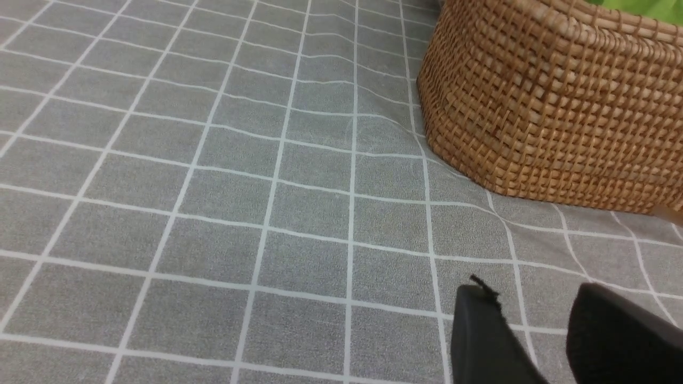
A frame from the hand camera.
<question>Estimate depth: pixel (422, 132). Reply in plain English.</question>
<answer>Seen from the camera, pixel (422, 132) lies at a depth of 14.2 inches.</answer>
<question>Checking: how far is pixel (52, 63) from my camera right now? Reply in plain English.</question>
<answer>In this image, the depth of pixel (52, 63) is roughly 12.6 inches.</answer>
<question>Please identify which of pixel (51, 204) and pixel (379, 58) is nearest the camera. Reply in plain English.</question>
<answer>Measured from the camera, the closer of pixel (51, 204) and pixel (379, 58) is pixel (51, 204).</answer>
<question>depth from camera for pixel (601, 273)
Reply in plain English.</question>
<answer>Pixel (601, 273) is at a depth of 11.7 inches.</answer>
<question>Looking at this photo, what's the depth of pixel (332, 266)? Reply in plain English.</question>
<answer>The range from the camera to pixel (332, 266) is 10.0 inches.</answer>
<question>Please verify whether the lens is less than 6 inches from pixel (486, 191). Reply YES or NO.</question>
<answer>NO</answer>
